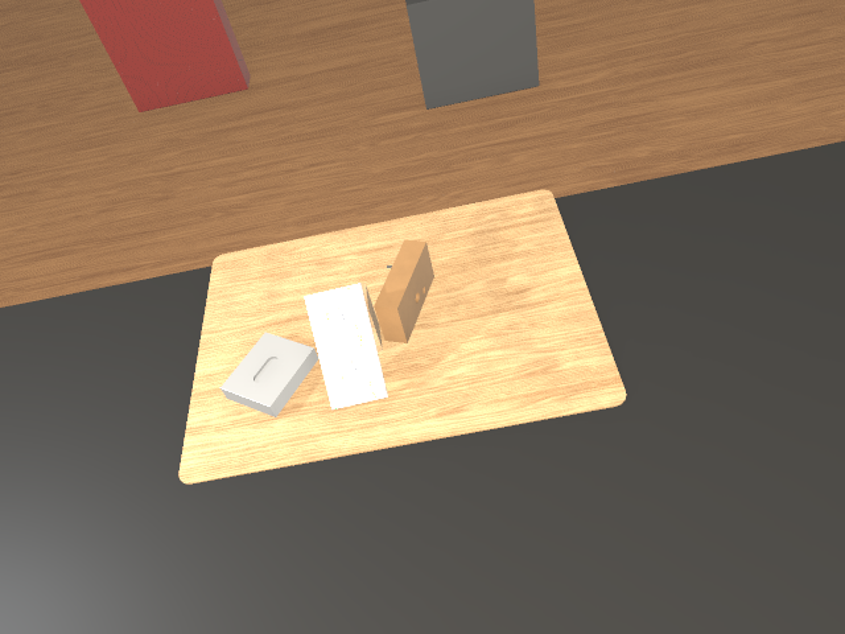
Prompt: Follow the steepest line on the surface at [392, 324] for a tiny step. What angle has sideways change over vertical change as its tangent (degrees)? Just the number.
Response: 0

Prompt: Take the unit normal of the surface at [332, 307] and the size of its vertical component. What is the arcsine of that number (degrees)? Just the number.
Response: 43

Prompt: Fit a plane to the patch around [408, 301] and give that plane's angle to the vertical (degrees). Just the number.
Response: 1

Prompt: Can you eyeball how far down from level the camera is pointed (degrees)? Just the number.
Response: 47

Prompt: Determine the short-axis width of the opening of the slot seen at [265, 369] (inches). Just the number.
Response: 0.6

